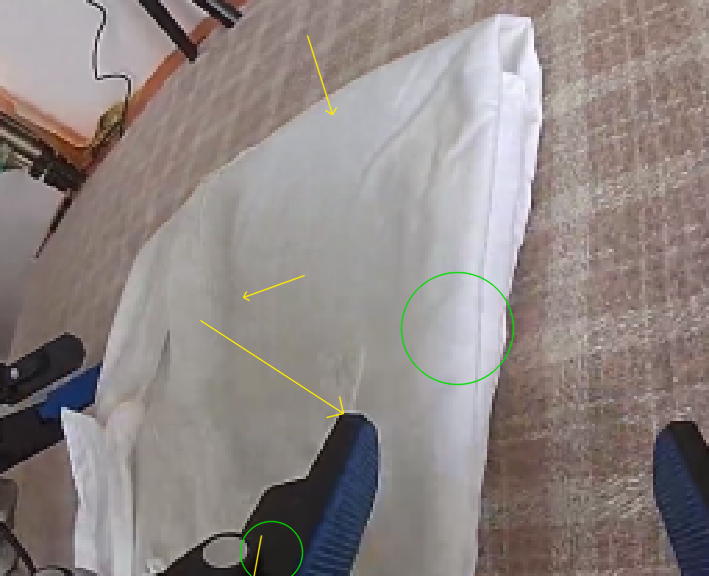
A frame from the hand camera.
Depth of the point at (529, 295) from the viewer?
16.5 cm

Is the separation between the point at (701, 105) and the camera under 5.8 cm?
no

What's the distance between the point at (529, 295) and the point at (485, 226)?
2.2 cm

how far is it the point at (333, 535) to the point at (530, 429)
7.7 cm

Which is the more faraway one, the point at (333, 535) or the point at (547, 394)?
the point at (547, 394)

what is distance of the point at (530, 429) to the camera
15.0 cm

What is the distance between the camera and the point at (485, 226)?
16.3 cm

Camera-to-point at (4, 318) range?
153.4 cm

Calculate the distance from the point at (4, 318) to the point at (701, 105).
175.4 cm

